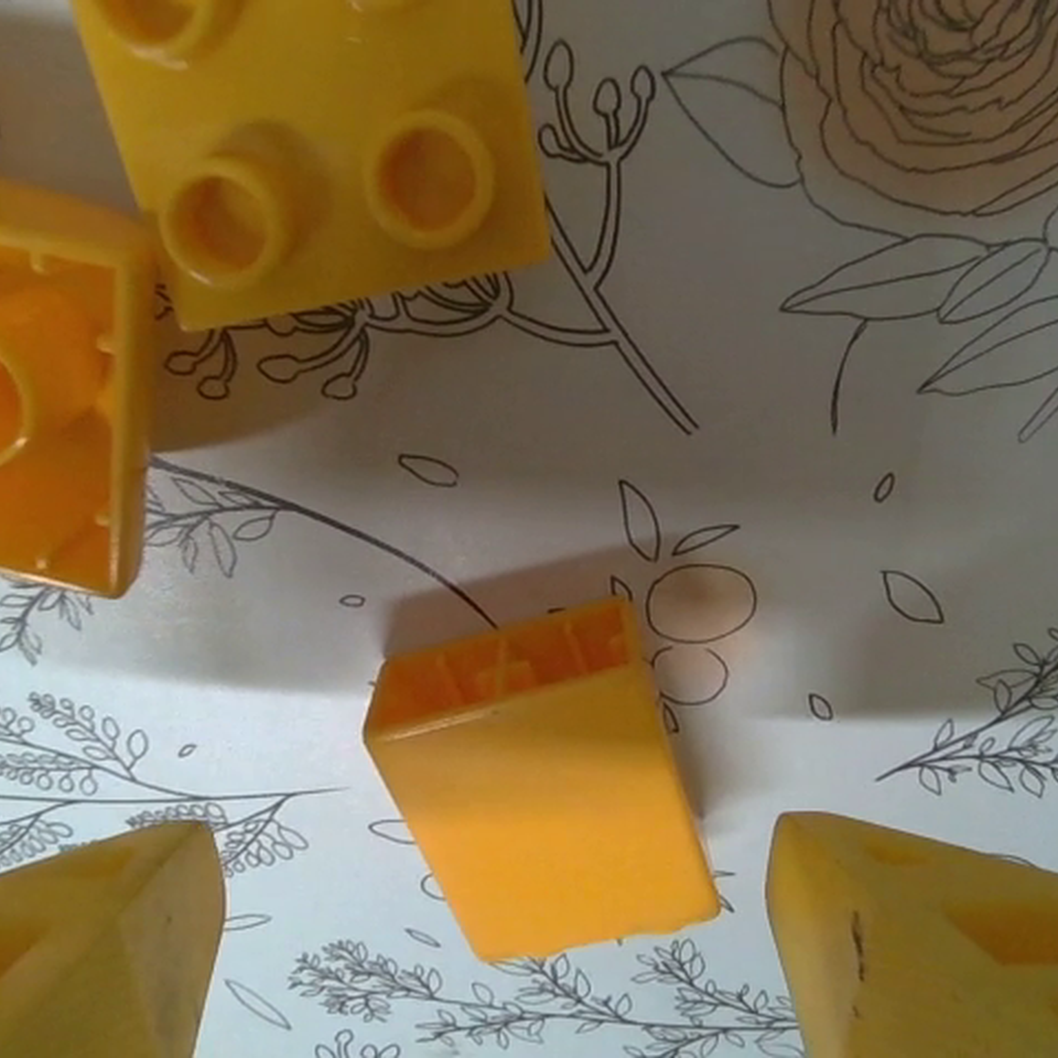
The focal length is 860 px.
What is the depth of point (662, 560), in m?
0.10
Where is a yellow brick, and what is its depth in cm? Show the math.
Location: (514, 739)
Opposite edges: (412, 831), (671, 752)
Span in the image = √((671 − 412)² + (831 − 752)²) = 271 px
Actual span ≈ 3.1 cm
Distance = focal length × actual span ÷ span in the image = 860 × 3.1 ÷ 271 = 9.8 cm
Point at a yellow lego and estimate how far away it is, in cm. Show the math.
Location: (325, 153)
Opposite edges: (126, 167), (524, 90)
Span in the image = √((524 − 126)² + (167 − 90)²) = 405 px
Actual span ≈ 3.1 cm
Distance = focal length × actual span ÷ span in the image = 860 × 3.1 ÷ 405 = 6.6 cm
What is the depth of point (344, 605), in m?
0.10
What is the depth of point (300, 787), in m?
0.12
